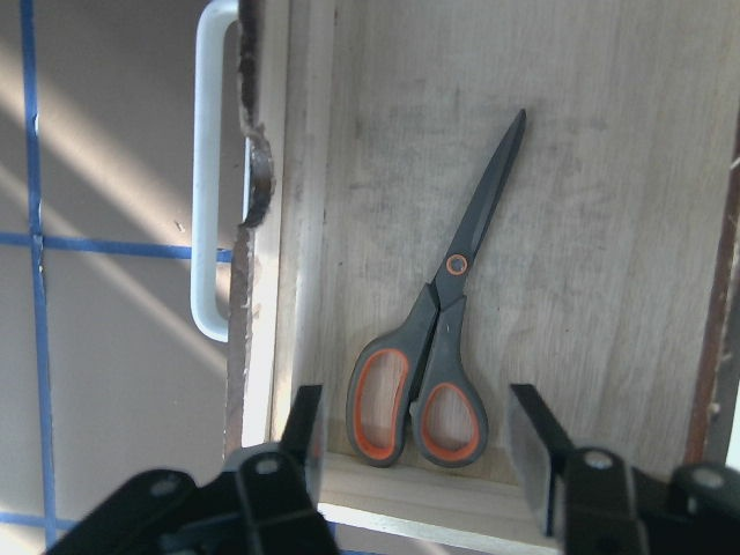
With respect to the gripper tips, the lateral displacement of the small scissors is 0.8 cm right.
The gripper's remaining advance to be level with the small scissors is 11.8 cm.
